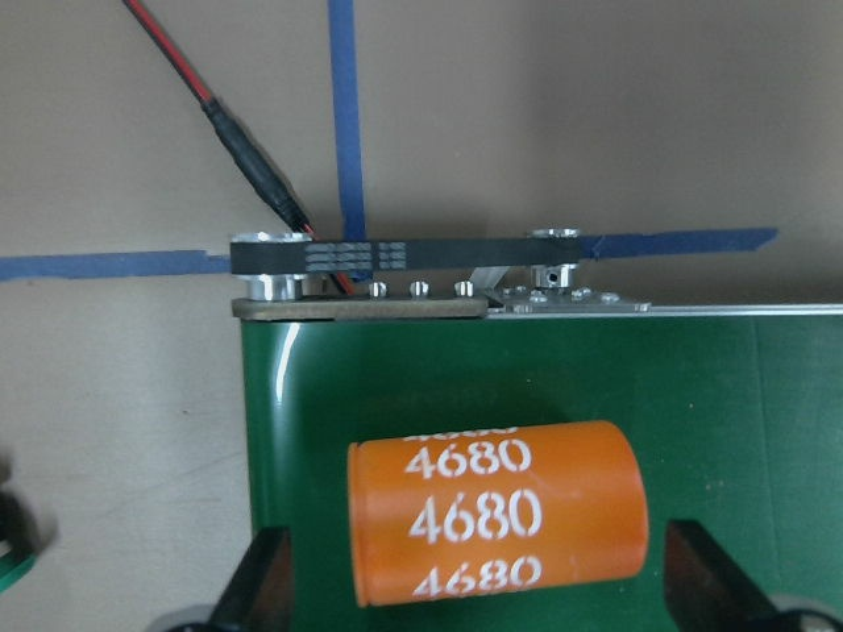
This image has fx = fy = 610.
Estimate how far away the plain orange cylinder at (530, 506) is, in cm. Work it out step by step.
True size: about 8.4 cm
Edges: (351, 525), (644, 495)
Apparent size = sqrt((644 - 351)^2 + (525 - 495)^2) = 295 px
Depth = focal length * true size / apparent size = 610 * 8.4 / 295 = 17.4 cm
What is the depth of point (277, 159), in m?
0.25
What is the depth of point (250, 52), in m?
0.24
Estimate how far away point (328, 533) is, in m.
0.20
